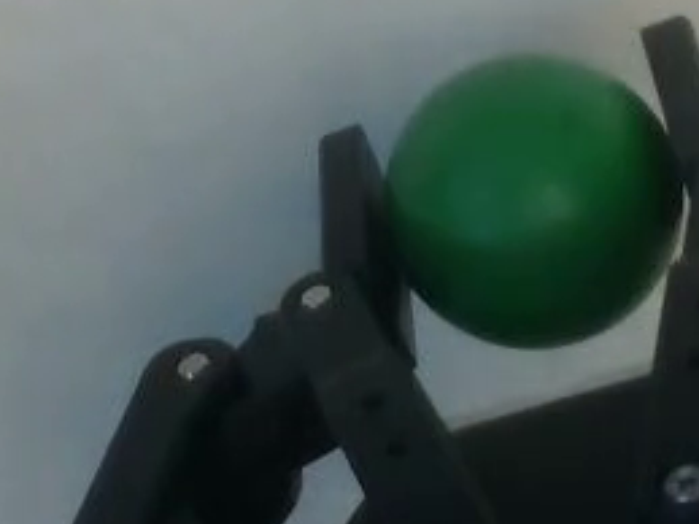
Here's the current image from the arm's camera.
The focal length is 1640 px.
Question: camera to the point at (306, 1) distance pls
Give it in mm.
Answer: approximately 295 millimetres

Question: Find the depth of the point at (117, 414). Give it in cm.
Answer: approximately 34.1 centimetres

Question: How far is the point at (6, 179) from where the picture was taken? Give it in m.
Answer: approximately 0.315 metres

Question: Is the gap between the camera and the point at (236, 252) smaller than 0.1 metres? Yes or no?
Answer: no

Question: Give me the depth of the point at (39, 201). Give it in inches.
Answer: approximately 12.5 inches

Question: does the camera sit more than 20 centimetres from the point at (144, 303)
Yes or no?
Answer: yes

